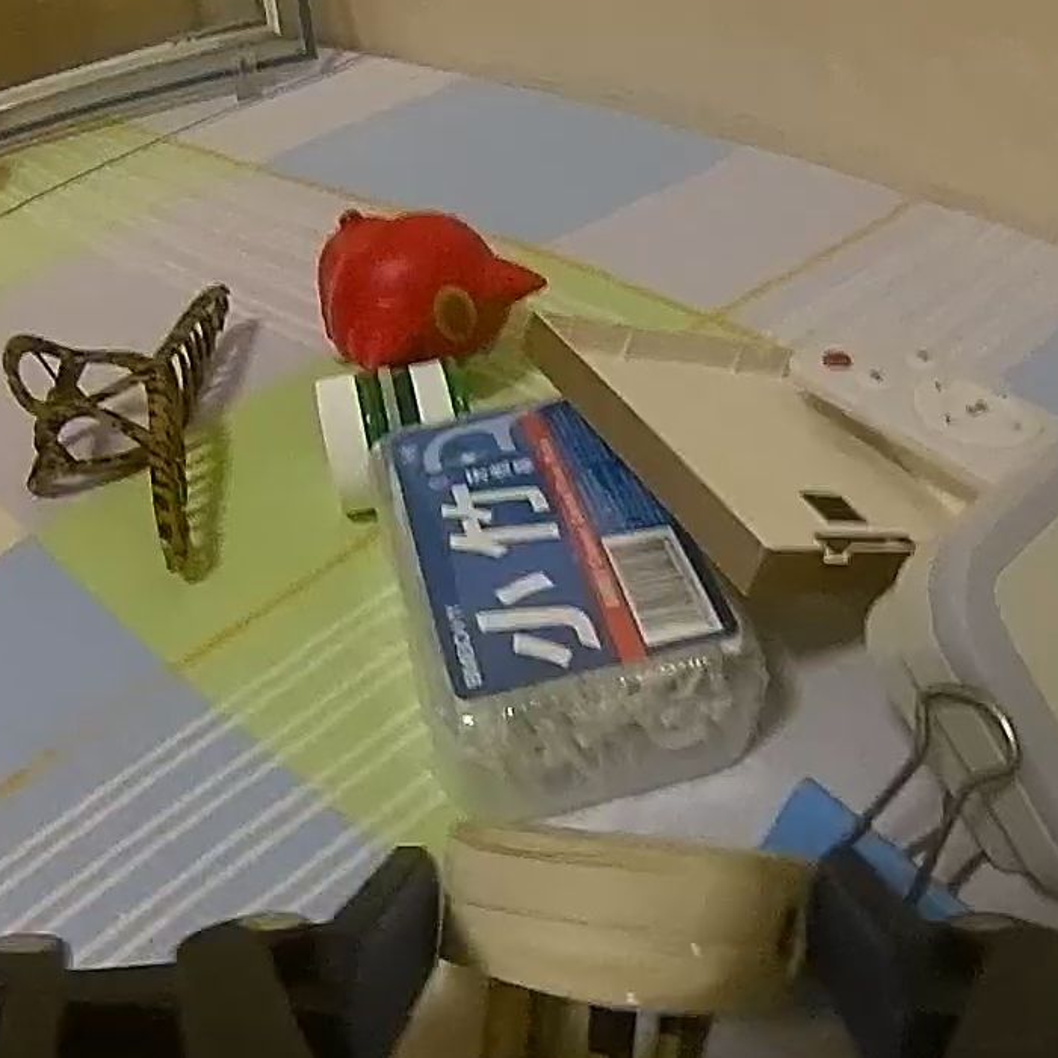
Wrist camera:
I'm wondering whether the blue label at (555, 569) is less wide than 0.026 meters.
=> No
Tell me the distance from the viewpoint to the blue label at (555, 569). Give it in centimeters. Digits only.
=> 19.5
